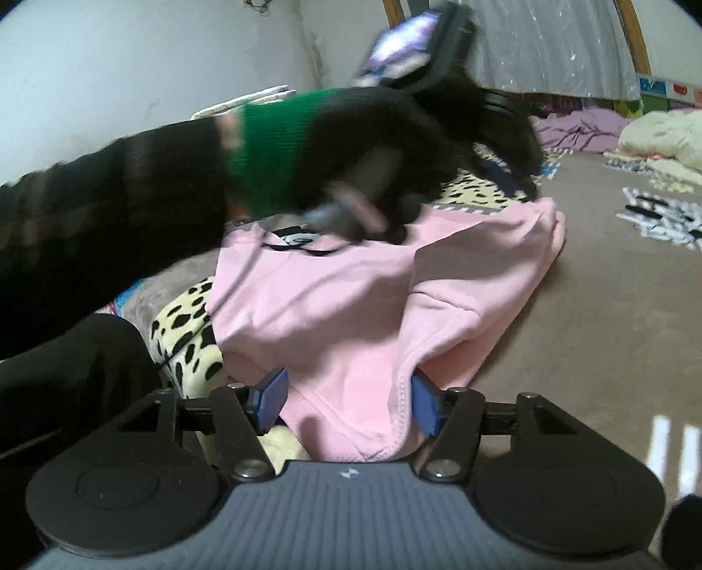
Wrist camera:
[request] Is pixel (x=314, y=134) further back in the scene than pixel (x=228, y=560)?
[reply] Yep.
[request] What's the distance from my viewpoint to pixel (x=599, y=335) in millimeters?
[reply] 169 millimeters.
[request] What is the true 3D distance from pixel (x=472, y=426) to pixel (x=599, y=335) in millimeters?
[reply] 168 millimeters.
